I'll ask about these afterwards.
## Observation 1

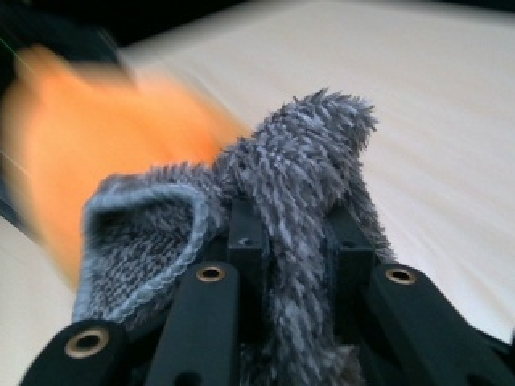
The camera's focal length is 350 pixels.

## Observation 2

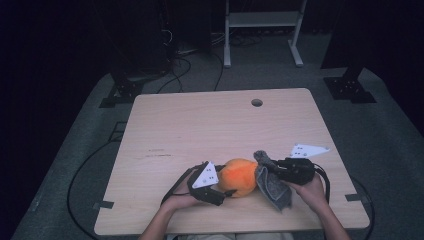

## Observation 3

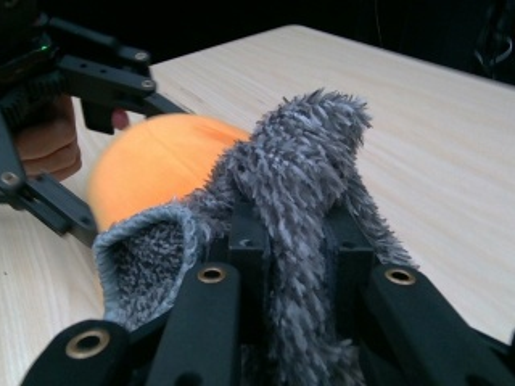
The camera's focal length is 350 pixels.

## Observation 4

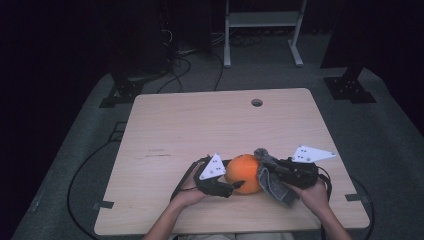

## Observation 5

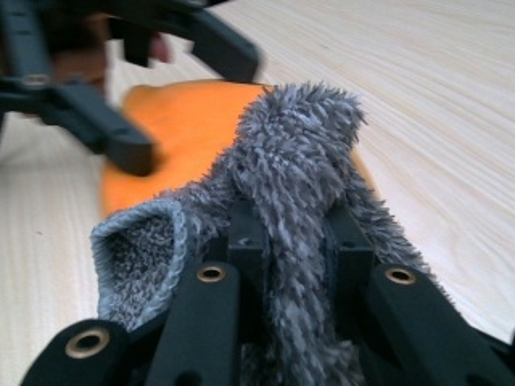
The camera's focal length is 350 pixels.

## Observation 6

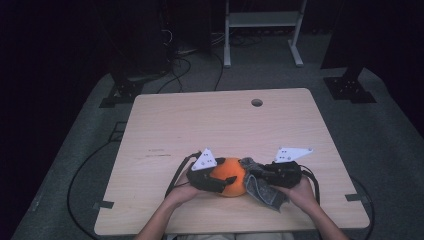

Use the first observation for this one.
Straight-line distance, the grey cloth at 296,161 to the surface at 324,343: 4.2cm.
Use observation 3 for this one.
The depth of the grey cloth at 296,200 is 8.3cm.
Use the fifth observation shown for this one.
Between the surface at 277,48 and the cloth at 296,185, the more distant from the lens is the surface at 277,48.
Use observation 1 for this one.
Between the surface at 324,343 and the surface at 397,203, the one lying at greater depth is the surface at 397,203.
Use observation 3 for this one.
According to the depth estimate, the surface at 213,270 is 7.0cm from the camera.
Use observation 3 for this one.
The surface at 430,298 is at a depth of 6.2cm.
